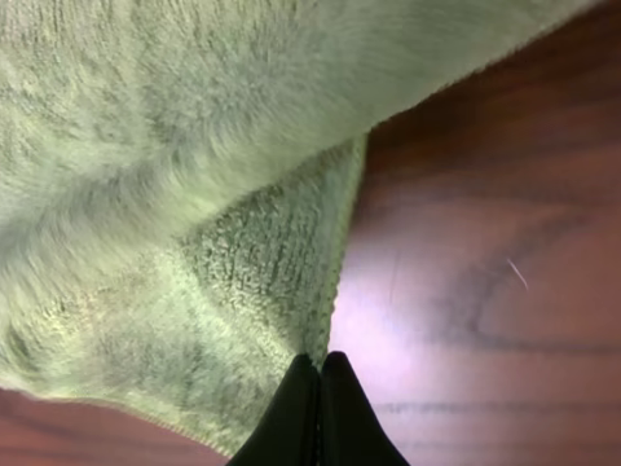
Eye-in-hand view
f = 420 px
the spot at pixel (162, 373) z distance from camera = 7.1 inches.
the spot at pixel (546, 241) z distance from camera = 5.1 inches.
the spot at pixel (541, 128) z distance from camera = 4.7 inches.
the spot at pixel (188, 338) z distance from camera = 6.7 inches.
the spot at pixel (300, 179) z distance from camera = 5.6 inches.
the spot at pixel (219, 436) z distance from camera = 7.0 inches.
